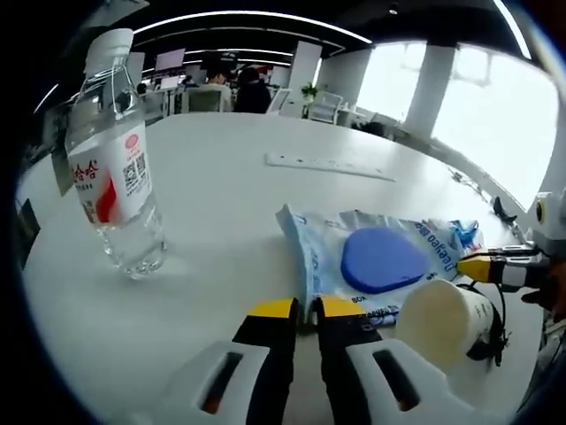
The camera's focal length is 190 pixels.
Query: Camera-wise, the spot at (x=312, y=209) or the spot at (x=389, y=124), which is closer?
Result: The spot at (x=312, y=209)
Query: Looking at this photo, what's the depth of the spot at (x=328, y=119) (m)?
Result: 2.84 m
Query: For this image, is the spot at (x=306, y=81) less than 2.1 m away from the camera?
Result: Nope
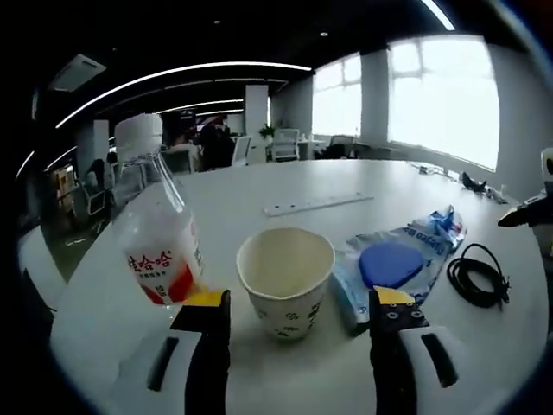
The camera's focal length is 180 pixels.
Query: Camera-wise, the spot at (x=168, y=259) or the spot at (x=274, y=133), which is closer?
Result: The spot at (x=168, y=259)
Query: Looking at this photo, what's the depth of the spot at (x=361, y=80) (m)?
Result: 2.45 m
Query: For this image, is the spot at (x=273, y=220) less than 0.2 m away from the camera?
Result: Nope
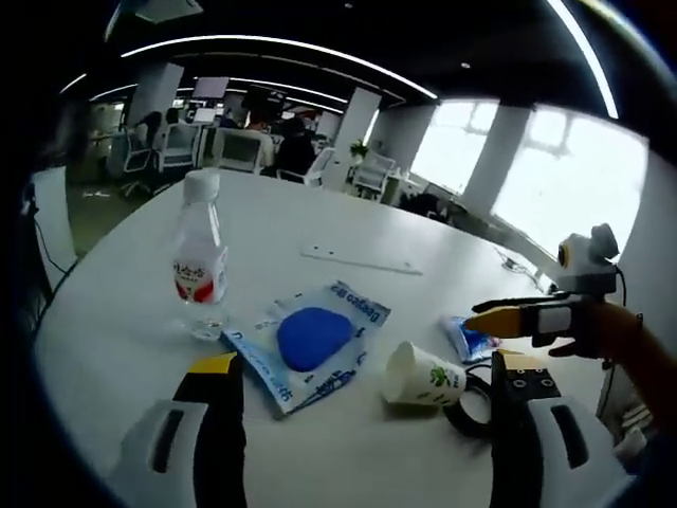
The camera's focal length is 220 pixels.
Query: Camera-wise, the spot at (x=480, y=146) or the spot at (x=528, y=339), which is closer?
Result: The spot at (x=528, y=339)
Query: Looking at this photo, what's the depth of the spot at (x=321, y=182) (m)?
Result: 2.37 m
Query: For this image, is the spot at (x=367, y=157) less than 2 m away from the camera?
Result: Nope
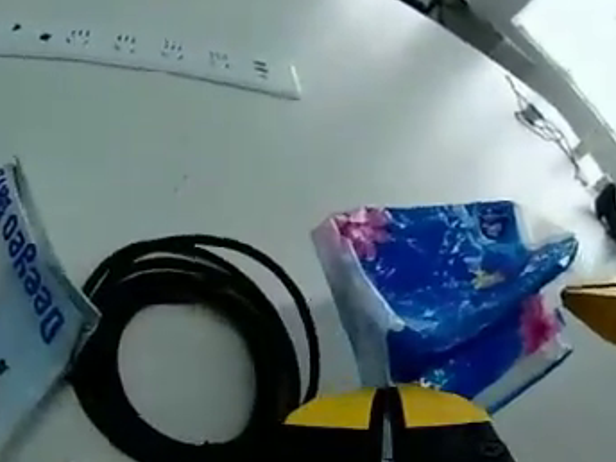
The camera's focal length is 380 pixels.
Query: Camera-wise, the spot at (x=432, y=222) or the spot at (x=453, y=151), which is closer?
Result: The spot at (x=432, y=222)
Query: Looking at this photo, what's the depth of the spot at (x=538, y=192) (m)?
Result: 0.53 m
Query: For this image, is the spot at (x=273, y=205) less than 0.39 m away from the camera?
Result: Yep
